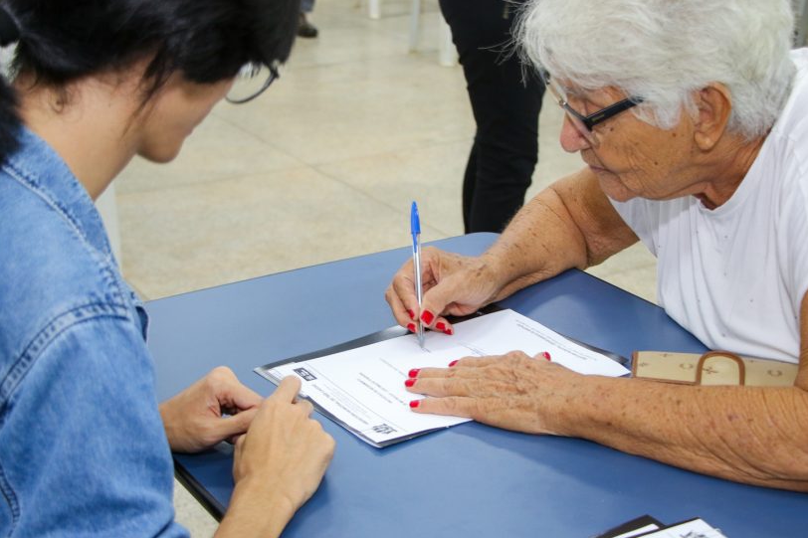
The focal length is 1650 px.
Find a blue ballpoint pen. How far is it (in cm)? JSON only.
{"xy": [417, 268], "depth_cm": 158.2}
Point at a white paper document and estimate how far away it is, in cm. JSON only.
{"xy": [391, 361], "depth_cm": 151.2}
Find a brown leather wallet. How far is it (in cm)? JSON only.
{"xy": [711, 368], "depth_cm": 145.4}
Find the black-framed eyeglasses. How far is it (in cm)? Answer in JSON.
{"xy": [592, 117], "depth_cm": 149.2}
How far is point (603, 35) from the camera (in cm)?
142.7
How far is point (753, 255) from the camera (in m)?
1.508
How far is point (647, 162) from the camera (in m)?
1.505
